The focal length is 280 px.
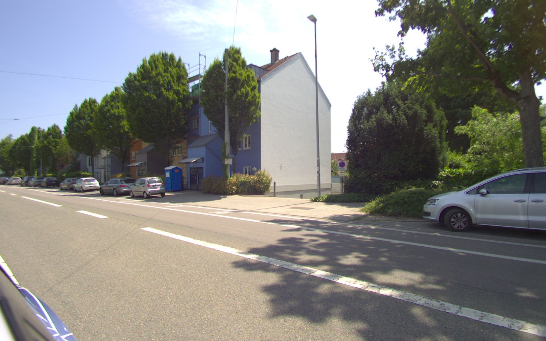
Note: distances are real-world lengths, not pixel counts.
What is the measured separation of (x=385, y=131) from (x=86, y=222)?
13.8 meters

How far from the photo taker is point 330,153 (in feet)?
106

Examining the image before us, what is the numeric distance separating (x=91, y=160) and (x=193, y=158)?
35.2 m

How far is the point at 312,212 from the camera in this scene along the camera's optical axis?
12002 mm

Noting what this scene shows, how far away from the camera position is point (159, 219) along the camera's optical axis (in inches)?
375

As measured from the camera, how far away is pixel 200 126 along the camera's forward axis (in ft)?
90.8

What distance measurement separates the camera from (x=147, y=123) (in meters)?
26.1

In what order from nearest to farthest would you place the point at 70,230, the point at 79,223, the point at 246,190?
the point at 70,230, the point at 79,223, the point at 246,190

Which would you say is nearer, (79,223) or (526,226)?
(526,226)

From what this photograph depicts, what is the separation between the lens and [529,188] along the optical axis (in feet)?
22.4

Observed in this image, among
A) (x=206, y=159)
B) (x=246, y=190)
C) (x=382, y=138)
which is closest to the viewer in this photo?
(x=382, y=138)

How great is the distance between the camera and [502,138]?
1265 centimetres

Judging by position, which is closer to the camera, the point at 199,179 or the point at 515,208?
the point at 515,208

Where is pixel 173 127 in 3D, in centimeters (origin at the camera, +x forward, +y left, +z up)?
(2700, 911, 386)

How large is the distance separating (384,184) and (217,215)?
9.32 metres

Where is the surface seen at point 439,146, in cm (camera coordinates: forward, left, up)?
(1440, -864, 114)

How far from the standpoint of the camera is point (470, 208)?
7.54m

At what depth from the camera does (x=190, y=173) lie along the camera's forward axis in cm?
2630

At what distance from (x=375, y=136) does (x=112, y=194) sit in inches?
856

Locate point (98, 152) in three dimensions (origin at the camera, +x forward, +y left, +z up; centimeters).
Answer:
(4259, 2554, 251)

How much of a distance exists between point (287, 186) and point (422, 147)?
1365 cm

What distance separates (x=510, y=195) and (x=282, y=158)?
63.9ft
